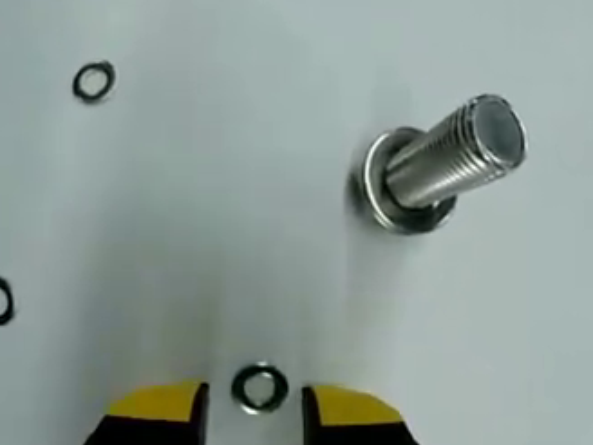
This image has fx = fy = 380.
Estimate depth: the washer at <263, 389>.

12.4 cm.

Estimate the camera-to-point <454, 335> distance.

13.7 cm.

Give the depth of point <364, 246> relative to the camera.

13.6 cm.

